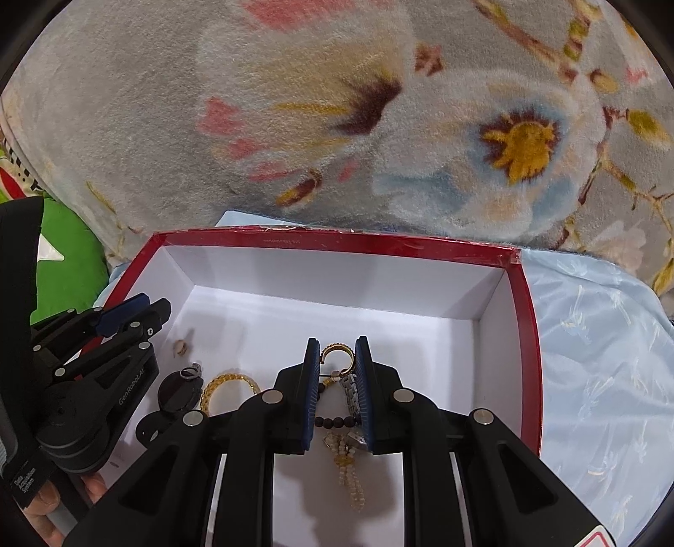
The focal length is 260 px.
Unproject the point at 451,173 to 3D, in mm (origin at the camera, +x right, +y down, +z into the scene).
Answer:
(92, -89, 186)

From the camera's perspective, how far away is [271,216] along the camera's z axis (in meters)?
0.256

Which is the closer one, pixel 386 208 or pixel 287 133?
pixel 287 133

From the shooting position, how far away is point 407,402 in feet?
0.236

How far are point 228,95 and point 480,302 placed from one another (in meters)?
0.249

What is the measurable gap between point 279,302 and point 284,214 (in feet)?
0.288

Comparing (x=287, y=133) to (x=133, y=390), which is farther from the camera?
(x=287, y=133)

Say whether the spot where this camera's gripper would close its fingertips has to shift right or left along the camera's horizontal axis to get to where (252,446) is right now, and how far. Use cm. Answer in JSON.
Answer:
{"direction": "left", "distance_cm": 2.3}

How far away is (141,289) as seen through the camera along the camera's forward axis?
215 millimetres

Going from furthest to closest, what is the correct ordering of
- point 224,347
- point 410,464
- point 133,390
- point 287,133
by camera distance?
point 224,347 > point 287,133 > point 133,390 > point 410,464

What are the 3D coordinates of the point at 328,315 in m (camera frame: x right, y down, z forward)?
(-0.009, 0.030, 0.234)

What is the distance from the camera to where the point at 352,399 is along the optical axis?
17.6 centimetres

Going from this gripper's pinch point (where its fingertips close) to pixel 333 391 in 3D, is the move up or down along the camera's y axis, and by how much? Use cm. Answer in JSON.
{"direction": "down", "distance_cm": 4.7}

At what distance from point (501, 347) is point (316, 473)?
15.5 centimetres

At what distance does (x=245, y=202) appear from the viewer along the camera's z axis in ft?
0.814

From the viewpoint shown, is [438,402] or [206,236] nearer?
[438,402]

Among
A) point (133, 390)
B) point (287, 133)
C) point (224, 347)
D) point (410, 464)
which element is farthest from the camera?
point (224, 347)

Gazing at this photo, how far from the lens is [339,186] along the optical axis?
0.717ft

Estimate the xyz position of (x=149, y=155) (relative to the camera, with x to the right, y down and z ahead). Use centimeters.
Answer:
(-19.3, -13.0, 19.2)

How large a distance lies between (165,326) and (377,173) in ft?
0.893

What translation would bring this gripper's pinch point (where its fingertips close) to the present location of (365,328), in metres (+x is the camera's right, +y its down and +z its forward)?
(0.022, 0.003, 0.091)

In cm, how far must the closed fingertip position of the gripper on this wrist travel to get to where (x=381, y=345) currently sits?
8.7

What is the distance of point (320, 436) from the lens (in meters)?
0.170

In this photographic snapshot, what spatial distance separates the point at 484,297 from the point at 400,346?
0.253 feet

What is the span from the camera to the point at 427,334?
20.5cm

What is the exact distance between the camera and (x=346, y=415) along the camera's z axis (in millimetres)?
176

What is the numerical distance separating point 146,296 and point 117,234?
0.256 meters
